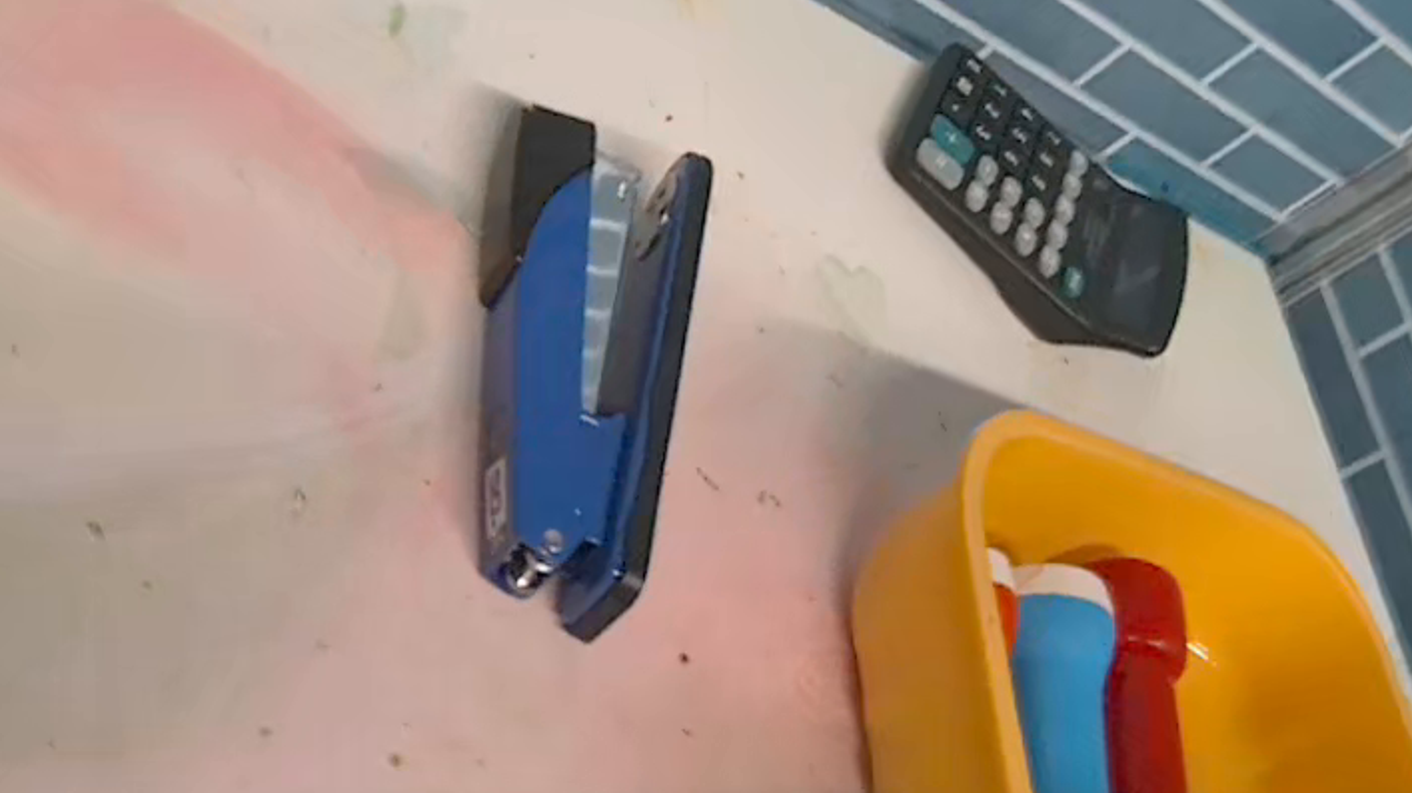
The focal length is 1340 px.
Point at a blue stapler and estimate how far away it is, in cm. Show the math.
Position in the image: (592, 254)
Edges: (485, 361), (676, 392)
Apparent size = √((676 - 485)² + (392 - 361)²) = 193 px
Physical size ≈ 5.2 cm
Distance from the camera = focal length · physical size / apparent size = 1340 · 5.2 / 193 = 36.1 cm
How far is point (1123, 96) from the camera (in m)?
0.719
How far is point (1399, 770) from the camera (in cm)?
49.6
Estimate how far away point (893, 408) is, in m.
0.498
